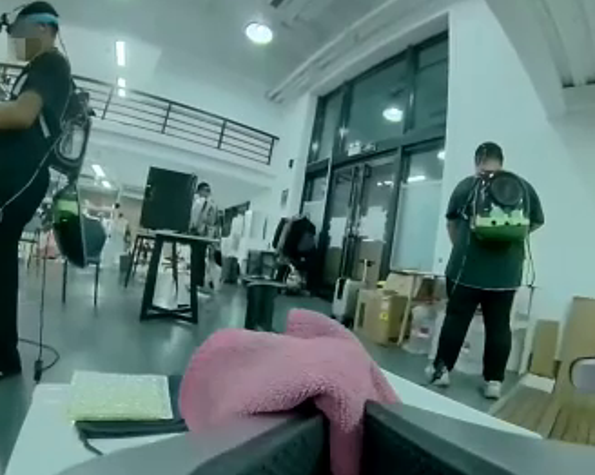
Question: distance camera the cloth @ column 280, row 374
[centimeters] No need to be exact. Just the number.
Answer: 9

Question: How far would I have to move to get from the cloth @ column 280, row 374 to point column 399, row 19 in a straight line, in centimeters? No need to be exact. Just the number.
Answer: 558

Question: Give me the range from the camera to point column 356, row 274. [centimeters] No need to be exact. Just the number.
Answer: 426

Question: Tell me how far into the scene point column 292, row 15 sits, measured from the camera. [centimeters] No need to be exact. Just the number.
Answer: 460

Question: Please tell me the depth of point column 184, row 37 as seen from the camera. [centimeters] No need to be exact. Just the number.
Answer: 497

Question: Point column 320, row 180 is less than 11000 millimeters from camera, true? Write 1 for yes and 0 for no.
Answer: 1

